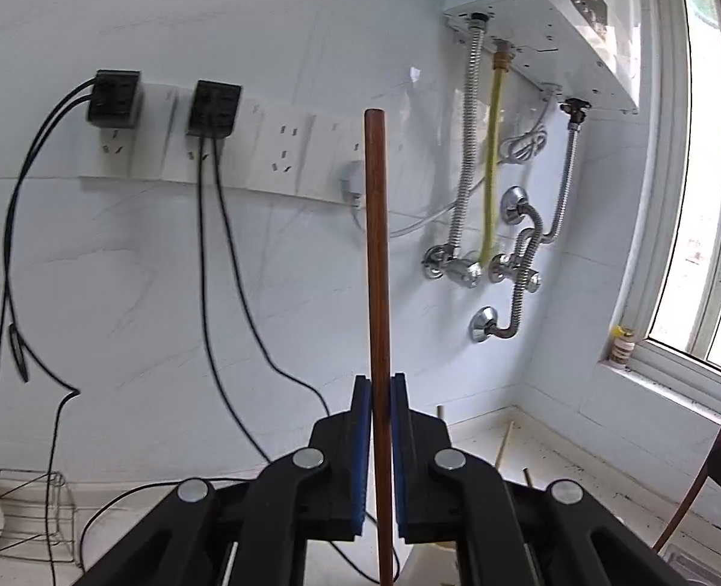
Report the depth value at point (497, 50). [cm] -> 38.6 cm
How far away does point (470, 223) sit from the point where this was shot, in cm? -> 51.0 cm
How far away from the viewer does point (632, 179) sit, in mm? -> 542 mm
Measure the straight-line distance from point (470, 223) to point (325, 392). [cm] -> 31.3 cm
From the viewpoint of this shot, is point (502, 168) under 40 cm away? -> no
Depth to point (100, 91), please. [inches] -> 7.5 in
